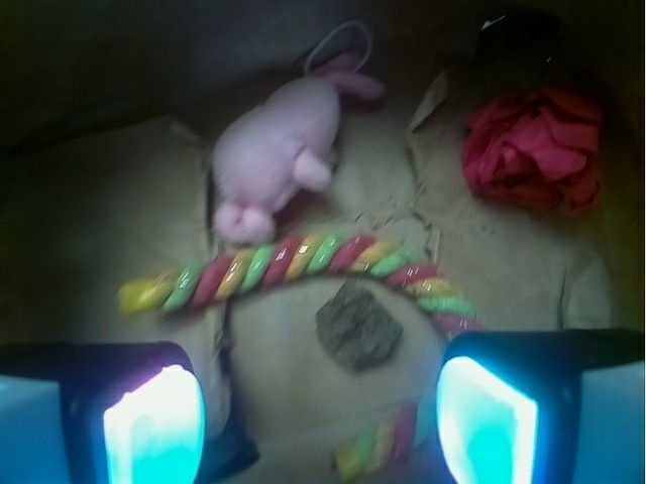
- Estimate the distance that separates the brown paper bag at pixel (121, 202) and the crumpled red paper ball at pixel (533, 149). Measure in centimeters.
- 17.5 centimeters
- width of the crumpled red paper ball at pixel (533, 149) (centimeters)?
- 5.3 centimeters
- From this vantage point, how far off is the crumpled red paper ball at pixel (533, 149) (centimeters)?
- 11.6 centimeters
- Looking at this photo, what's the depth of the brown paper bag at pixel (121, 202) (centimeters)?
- 15.5 centimeters
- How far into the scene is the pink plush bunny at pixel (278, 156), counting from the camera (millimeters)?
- 128 millimeters
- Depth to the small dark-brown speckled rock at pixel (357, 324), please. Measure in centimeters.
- 13.5 centimeters
